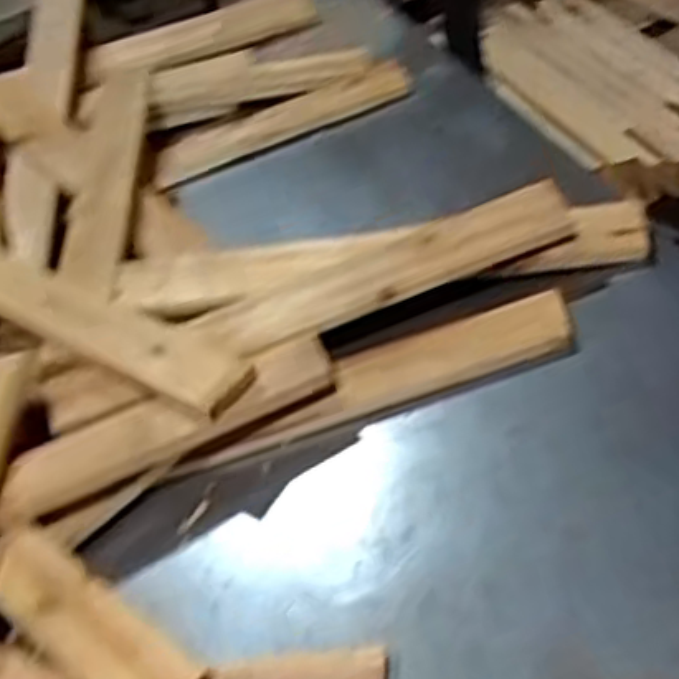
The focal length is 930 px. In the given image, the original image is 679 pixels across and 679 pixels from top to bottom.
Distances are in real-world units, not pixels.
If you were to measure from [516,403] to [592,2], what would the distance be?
934 mm

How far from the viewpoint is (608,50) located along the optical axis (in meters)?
1.336

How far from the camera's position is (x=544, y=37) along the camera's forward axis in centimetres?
135.6

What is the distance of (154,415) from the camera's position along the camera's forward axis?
2.506ft

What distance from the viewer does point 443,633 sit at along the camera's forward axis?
0.636 metres

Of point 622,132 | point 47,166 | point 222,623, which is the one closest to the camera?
point 222,623

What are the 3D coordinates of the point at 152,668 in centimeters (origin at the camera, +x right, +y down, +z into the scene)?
(-12.5, 22.0, 61.5)

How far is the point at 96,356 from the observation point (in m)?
0.820

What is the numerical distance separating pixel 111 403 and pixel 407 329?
26.1 centimetres

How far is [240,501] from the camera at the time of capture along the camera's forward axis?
75.7 cm

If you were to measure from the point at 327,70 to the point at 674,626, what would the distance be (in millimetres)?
776

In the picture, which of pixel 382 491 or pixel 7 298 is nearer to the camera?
pixel 382 491

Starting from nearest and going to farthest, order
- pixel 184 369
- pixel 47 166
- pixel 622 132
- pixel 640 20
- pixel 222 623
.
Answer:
1. pixel 222 623
2. pixel 184 369
3. pixel 47 166
4. pixel 622 132
5. pixel 640 20

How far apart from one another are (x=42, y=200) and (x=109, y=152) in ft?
0.312

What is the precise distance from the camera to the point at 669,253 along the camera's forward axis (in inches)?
32.16

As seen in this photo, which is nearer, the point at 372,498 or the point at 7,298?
the point at 372,498

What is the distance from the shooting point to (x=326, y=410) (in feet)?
2.594

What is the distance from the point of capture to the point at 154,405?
77.1 centimetres

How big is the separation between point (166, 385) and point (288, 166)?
380 mm

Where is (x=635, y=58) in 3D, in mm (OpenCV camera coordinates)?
(408, -384, 1309)

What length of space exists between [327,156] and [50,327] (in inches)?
14.98

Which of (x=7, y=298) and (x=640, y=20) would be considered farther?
(x=640, y=20)

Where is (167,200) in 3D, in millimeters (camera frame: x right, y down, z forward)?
(-190, -152, 1072)
